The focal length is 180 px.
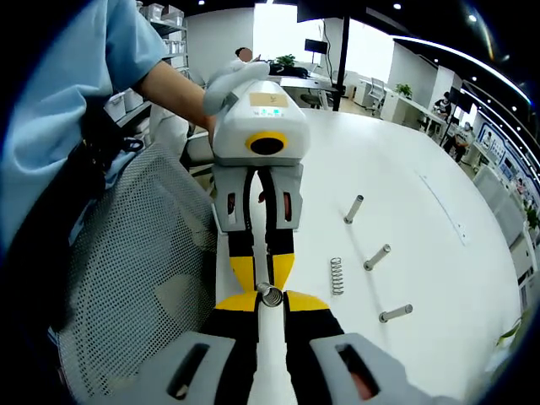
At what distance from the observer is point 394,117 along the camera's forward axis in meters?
2.583

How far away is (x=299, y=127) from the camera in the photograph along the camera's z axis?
10.4 cm

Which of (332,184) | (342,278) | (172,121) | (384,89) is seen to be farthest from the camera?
(384,89)

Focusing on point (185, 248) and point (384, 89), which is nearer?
point (185, 248)

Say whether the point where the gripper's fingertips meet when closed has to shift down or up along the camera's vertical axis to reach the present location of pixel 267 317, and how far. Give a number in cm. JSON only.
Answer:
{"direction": "down", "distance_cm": 7.0}

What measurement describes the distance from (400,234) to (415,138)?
745 mm

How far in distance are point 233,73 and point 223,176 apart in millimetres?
87

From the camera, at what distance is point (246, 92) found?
0.099 meters

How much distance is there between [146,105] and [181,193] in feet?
5.996

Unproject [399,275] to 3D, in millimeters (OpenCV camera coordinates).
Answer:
(204, 107, 220)

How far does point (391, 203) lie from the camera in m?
0.325

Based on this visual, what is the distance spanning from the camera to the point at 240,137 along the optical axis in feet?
0.352

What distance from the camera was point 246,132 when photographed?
0.337ft

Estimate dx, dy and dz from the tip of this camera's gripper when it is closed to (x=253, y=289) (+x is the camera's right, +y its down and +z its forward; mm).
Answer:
(-21, 10, 21)

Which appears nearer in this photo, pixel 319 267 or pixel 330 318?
pixel 330 318

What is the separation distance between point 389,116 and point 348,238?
12.425ft

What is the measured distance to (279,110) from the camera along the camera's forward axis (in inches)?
3.87

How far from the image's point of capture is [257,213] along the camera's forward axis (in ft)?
0.962

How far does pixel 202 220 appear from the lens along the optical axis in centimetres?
28.1

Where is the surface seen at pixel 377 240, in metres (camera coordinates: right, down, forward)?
(0.179, 0.054, 0.264)

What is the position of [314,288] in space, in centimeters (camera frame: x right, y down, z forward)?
(5.4, 10.5, 21.4)

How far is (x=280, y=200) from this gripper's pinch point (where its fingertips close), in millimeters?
77

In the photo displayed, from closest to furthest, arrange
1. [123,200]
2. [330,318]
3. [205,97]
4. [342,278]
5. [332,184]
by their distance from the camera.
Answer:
[330,318] → [205,97] → [123,200] → [342,278] → [332,184]

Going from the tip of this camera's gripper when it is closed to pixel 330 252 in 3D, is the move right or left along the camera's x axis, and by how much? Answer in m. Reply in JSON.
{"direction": "right", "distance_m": 0.081}

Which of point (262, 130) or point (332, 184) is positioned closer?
point (262, 130)

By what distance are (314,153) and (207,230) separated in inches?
12.35

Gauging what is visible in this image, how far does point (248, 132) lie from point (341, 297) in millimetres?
222
